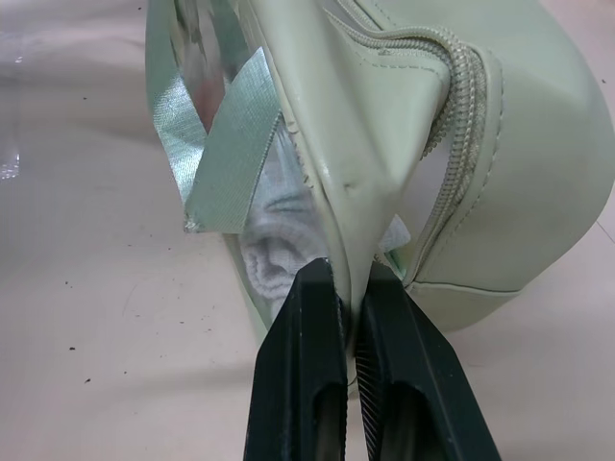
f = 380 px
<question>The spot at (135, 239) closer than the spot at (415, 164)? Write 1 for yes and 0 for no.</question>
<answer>0</answer>
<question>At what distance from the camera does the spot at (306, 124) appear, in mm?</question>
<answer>I'd say 71 millimeters.</answer>
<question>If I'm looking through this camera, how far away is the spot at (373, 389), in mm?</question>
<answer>Depth: 67 millimeters.</answer>
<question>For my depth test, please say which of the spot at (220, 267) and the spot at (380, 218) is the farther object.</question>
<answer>It's the spot at (220, 267).</answer>
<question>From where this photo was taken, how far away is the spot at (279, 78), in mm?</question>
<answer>About 76 millimeters.</answer>
